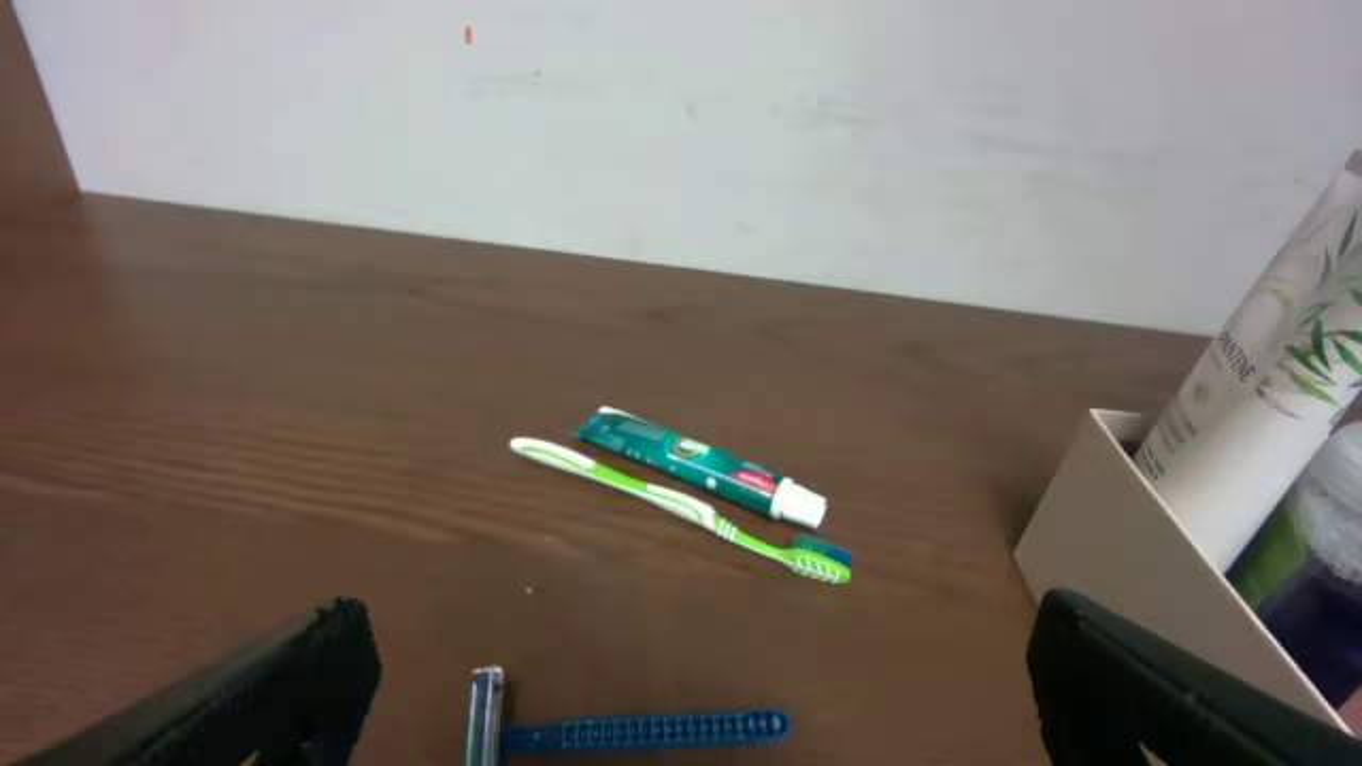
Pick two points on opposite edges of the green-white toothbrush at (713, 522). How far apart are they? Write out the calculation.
True size ≈ 18.3 cm
Edges: (513, 450), (849, 571)
Size in pixels = √((849 - 513)² + (571 - 450)²) = 357 px
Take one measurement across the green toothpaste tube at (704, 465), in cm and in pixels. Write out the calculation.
True size ≈ 13.9 cm
Edges: (591, 419), (823, 515)
Size in pixels = √((823 - 591)² + (515 - 419)²) = 251 px
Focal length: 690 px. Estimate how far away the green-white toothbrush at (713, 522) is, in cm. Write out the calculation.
Distance = focal length · true size / size in pixels = 690 · 18.3 / 357 = 35.4 cm
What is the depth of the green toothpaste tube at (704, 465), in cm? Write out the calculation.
Distance = focal length · true size / size in pixels = 690 · 13.9 / 251 = 38.2 cm
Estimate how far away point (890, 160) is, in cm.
55.7
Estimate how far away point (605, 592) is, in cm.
30.3
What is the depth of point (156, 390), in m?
0.384
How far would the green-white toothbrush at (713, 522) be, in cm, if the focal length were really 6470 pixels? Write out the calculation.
Distance = focal length · true size / size in pixels = 6470 · 18.3 / 357 = 331.7 cm
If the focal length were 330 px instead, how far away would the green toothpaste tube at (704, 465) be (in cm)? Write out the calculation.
Distance = focal length · true size / size in pixels = 330 · 13.9 / 251 = 18.3 cm
